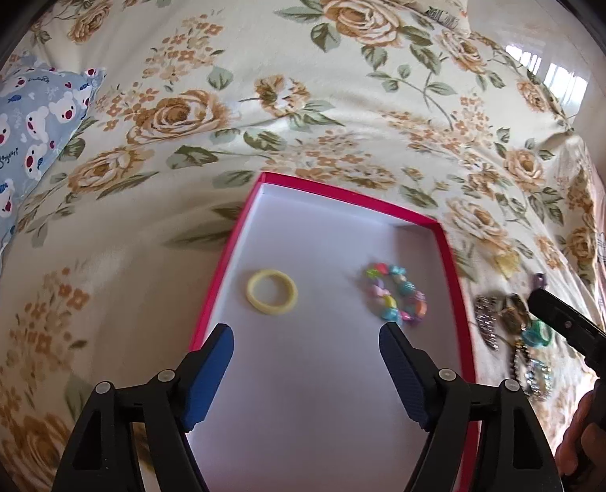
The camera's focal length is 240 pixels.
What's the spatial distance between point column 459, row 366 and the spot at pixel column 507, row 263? 8.7 inches.
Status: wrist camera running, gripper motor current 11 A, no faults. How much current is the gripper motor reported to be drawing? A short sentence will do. The gripper motor is drawing 11 A.
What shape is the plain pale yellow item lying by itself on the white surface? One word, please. Ring
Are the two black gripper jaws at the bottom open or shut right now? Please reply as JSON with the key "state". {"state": "open"}
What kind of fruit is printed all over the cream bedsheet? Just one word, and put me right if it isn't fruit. Flowers
